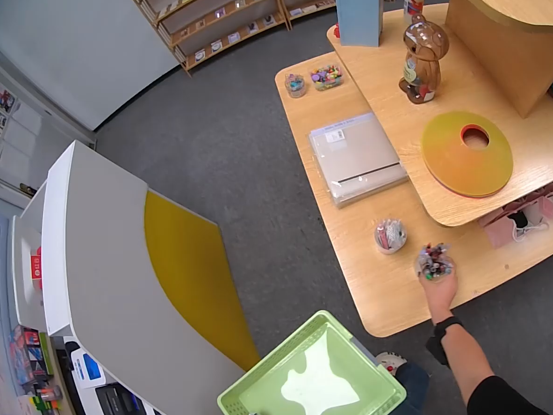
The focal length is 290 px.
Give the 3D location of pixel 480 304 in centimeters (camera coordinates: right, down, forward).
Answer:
(92.8, 45.5, 103.3)

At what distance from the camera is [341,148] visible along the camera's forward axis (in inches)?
31.00

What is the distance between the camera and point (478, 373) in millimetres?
283

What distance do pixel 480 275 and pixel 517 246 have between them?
0.16m

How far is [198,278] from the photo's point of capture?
3.746 ft

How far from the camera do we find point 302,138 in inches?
35.80

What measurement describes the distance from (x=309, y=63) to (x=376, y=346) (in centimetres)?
124.2

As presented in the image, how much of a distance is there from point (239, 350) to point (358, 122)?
1.31 metres

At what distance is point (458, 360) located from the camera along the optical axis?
1.145 ft

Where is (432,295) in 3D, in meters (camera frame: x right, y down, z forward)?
(0.324, 0.189, 0.524)

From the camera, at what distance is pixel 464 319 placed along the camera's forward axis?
1.04 metres

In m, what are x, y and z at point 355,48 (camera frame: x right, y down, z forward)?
(0.162, -0.385, 0.594)

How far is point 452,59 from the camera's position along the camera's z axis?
1.652 feet

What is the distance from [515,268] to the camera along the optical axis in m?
0.57

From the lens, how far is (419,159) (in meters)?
0.46

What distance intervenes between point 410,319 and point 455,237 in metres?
0.26

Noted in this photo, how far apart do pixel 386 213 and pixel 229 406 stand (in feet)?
2.10

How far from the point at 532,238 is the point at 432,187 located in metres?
0.50
